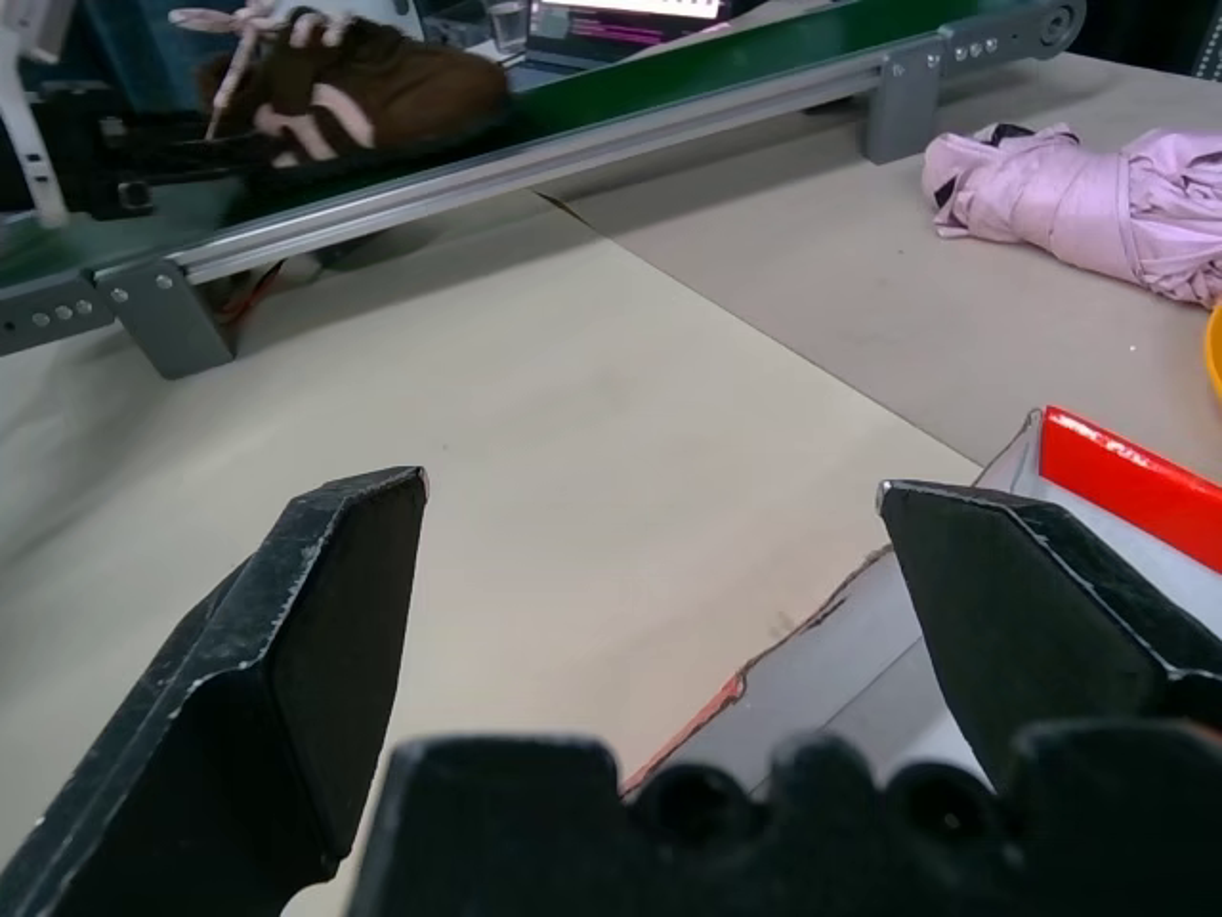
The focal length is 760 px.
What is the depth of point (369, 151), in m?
0.392
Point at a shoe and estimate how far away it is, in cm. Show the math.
Pixel: (340, 86)
Edges: (200, 92), (481, 58)
Span in the image = sqrt((481 - 200)^2 + (92 - 58)^2) = 283 px
True span: about 14.5 cm
Distance from the camera = focal length * true span / span in the image = 760 * 14.5 / 283 = 38.9 cm
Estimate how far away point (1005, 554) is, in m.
0.077
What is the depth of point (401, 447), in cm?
36.1
